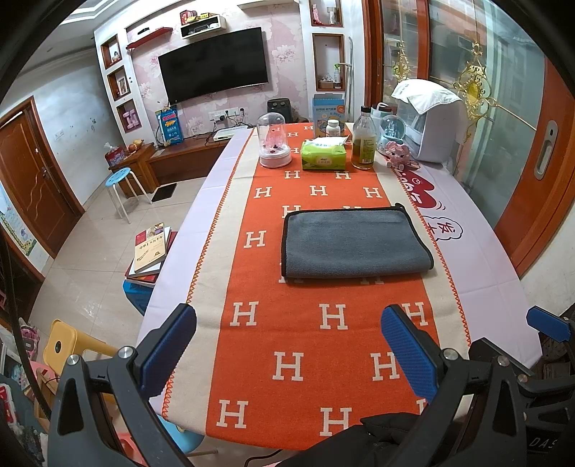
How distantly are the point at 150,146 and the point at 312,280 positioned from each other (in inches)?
101.84

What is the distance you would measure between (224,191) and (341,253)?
0.395m

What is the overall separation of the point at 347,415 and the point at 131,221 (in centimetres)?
239.3

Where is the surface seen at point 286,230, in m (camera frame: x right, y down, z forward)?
(0.000, -0.027, 0.467)

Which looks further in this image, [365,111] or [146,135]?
[146,135]

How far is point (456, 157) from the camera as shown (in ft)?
1.995

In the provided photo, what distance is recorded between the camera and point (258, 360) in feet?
1.008

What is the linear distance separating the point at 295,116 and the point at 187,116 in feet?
3.998

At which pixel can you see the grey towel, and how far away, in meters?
(354, 243), 0.435 meters

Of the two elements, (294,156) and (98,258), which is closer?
(294,156)

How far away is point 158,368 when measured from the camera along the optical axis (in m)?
0.067

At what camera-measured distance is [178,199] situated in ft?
6.544

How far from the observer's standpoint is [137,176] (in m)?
1.985

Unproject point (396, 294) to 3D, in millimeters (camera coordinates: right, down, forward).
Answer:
(200, 93, 359)

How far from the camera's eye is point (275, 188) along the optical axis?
23.88 inches

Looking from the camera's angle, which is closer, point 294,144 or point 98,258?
point 294,144

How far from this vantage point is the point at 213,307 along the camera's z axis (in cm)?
37.6

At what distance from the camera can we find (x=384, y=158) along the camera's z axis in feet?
2.261
